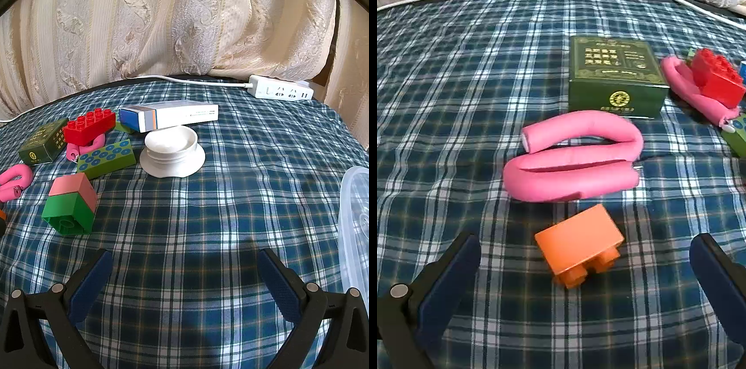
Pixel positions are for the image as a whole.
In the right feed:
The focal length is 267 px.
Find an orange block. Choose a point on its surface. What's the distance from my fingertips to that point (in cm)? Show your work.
Where the fingertips would meet: at (584, 227), depth ≈ 13.1 cm
Orange block: at (579, 250), depth ≈ 9.9 cm
Forward = object depth − fingertip depth = 9.9 − 13.1 = -3.2 cm
Right of the fingertips ≈ -0.2 cm
Down from the fingertips ≈ 0.1 cm
Total distance = √(forward² + right² + down²) = √((-3.2)² + (-0.2)² + 0.1²) = 3.2 cm
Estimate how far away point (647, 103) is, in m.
0.175
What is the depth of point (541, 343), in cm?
9.9
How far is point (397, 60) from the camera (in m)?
0.223
